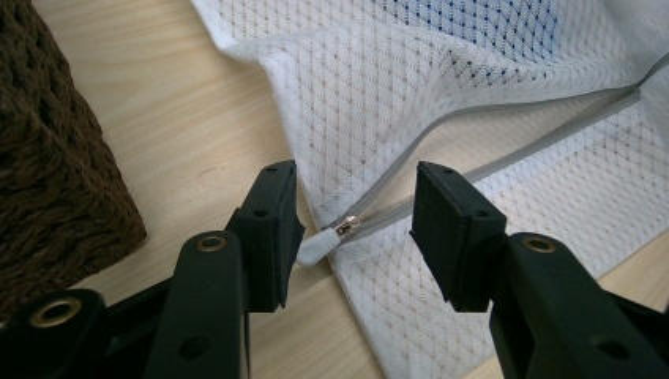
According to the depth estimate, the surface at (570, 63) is 19.6 cm from the camera.
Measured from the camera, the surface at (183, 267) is 6.3 cm away.
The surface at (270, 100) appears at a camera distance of 18.0 cm.
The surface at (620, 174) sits 20.0 cm from the camera.
